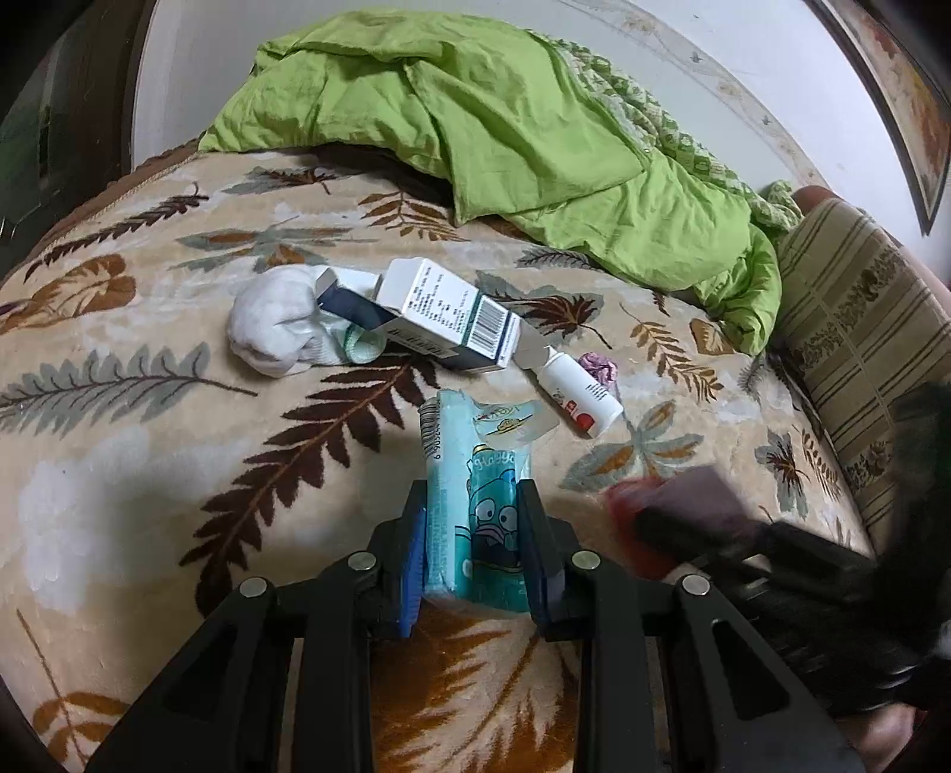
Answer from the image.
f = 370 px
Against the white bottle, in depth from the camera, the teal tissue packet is closer.
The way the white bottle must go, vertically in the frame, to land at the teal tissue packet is down.
